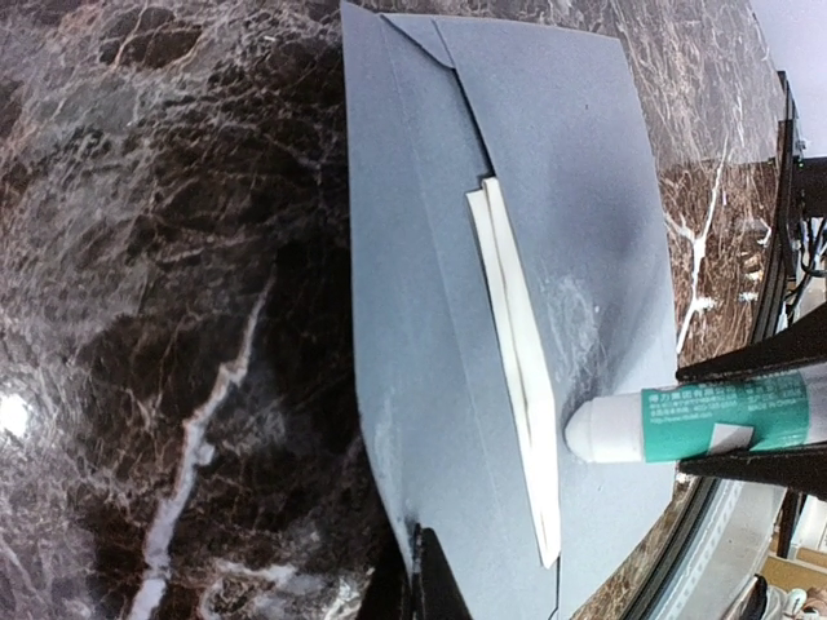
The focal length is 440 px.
Relative to the slate-grey envelope at (458, 102), the green glue stick at (770, 412) is on the right in the image.
the on-screen vertical direction for getting the green glue stick at (770, 412) to the slate-grey envelope at (458, 102) is up
